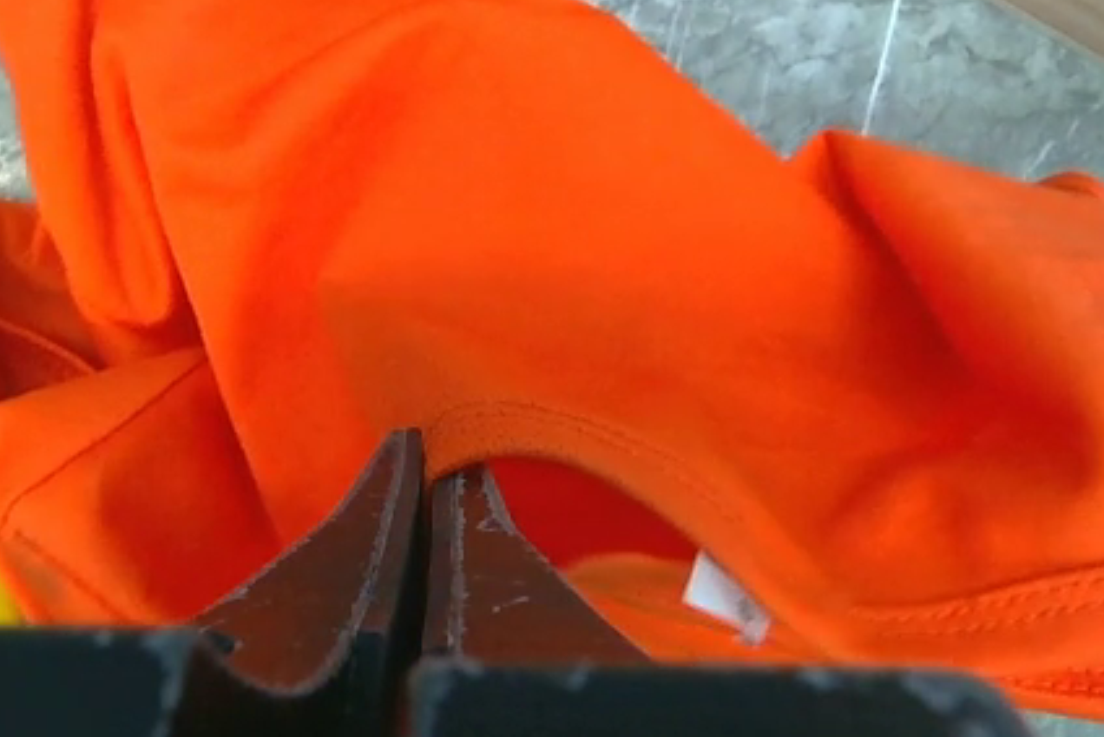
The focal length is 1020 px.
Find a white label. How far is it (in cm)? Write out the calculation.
Position in the image: (719, 595)
Edges: (692, 573), (758, 640)
Size in the image = sqrt((758 - 692)**2 + (640 - 573)**2) = 94 px
Actual size ~ 1.5 cm
Depth = focal length * actual size / size in the image = 1020 * 1.5 / 94 = 16.3 cm
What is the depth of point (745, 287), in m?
0.23
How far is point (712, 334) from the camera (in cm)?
21.9
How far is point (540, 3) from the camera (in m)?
0.25
